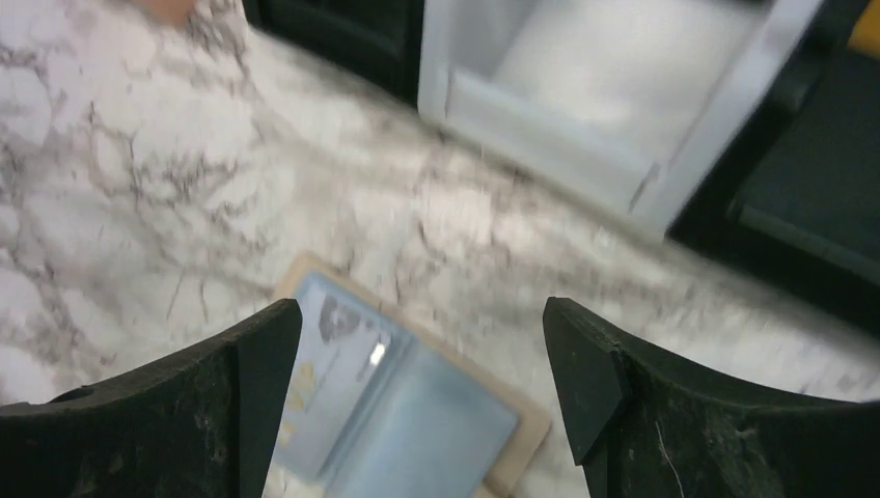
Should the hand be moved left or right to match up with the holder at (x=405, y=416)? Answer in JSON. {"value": "left"}
